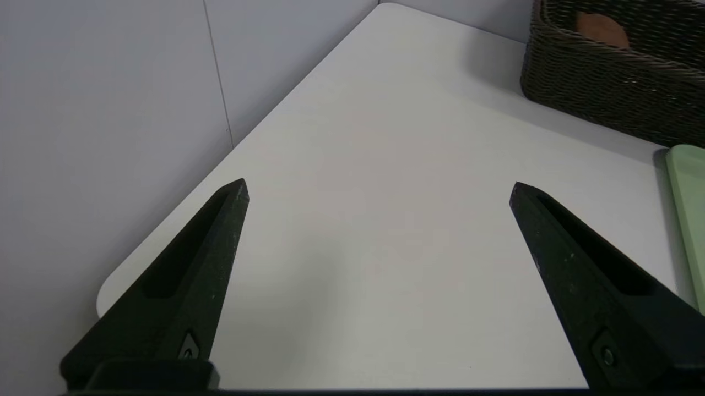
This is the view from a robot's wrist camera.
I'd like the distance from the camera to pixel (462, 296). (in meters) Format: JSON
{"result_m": 0.275}
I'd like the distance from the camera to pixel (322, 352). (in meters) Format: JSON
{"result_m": 0.237}
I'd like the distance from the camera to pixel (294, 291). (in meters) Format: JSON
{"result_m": 0.261}
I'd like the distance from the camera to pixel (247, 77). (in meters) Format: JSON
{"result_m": 0.346}
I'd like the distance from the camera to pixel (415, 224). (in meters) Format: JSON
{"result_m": 0.313}
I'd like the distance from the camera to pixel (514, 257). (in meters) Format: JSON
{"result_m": 0.302}
